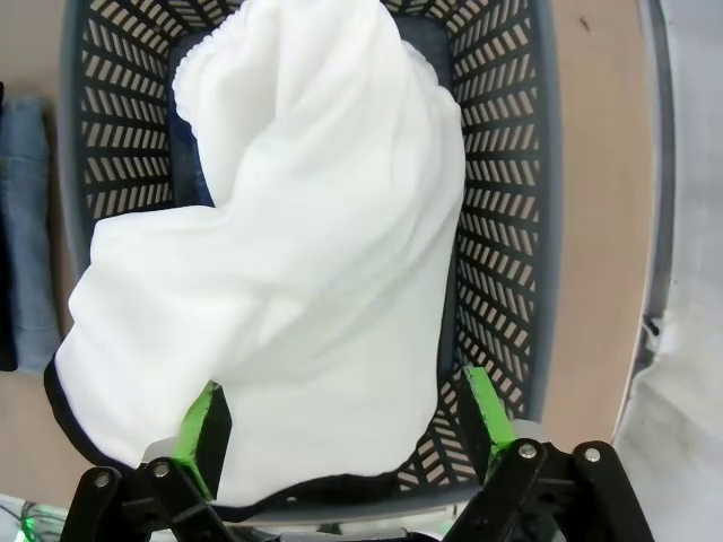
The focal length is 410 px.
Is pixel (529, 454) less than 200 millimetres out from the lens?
yep
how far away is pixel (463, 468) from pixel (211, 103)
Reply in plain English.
Between pixel (211, 103) and pixel (463, 468), the distance is 234 millimetres.
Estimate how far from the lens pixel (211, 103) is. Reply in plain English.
Pixel (211, 103) lies at roughly 133 millimetres from the camera.
